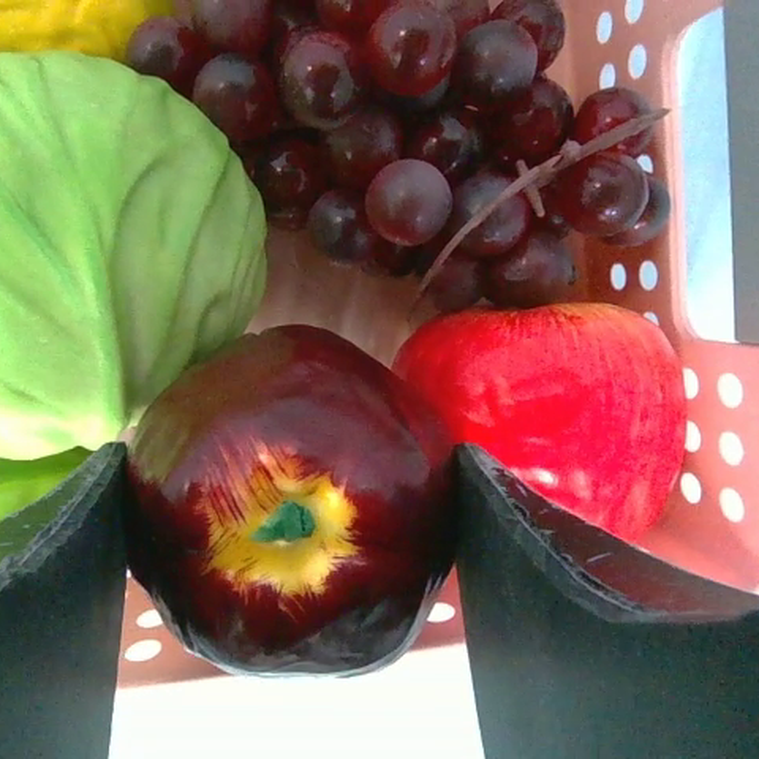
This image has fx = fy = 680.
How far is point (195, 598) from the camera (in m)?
0.111
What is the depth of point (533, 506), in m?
0.104
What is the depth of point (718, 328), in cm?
16.8
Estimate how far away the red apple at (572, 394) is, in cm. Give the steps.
Real size ≈ 6.8 cm
Opposite edges: (445, 315), (682, 462)
Size in pixels = √((682 - 445)² + (462 - 315)²) = 279 px
Distance = focal length × real size / size in pixels = 680 × 6.8 / 279 = 16.6 cm
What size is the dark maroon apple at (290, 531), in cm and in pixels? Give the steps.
Real size ≈ 6.5 cm
Opposite edges: (290, 326), (290, 674)
Size in pixels = 674 - 326 = 348 px
